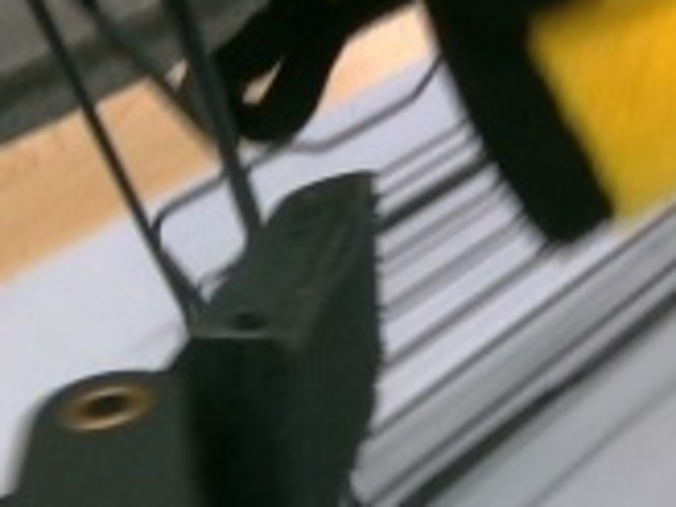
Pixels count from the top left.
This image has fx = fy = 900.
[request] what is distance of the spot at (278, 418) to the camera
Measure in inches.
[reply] 2.8
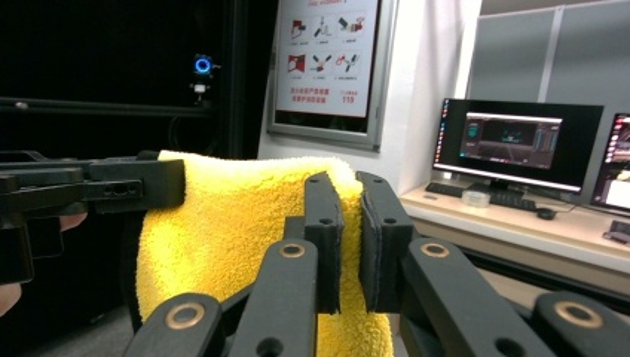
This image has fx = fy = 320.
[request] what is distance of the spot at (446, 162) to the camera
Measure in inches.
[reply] 64.4
